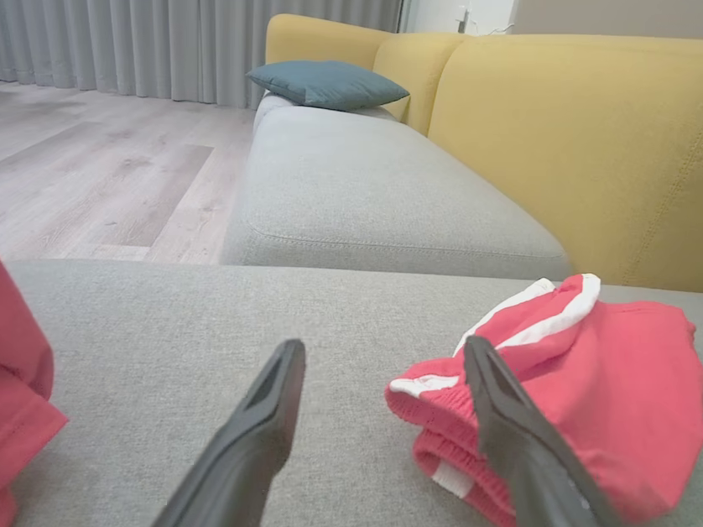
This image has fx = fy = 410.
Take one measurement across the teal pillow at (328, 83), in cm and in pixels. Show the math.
Actual size ≈ 64.7 cm
Edge pixels: (248, 72), (407, 95)
Size in pixels = √((407 - 248)² + (95 - 72)²) = 161 px
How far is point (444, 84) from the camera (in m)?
1.395
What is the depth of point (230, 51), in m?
3.040
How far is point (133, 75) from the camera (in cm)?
298.0
